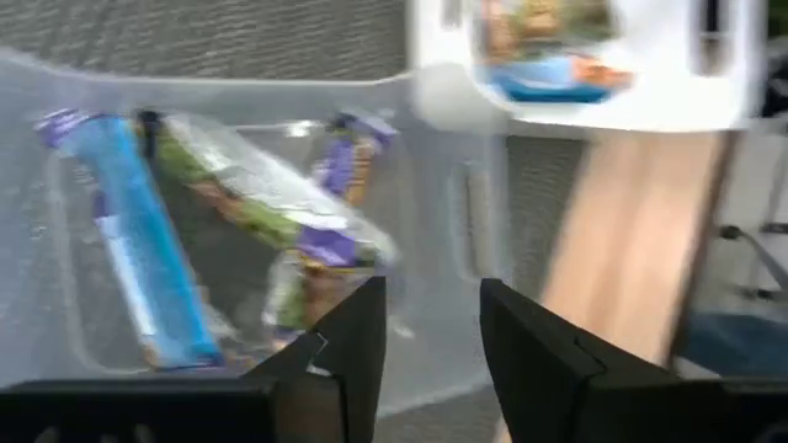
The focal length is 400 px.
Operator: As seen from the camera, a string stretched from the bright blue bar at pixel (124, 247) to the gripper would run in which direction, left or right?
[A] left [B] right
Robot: [B]
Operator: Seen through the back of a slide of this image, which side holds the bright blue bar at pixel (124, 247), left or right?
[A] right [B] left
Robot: [A]
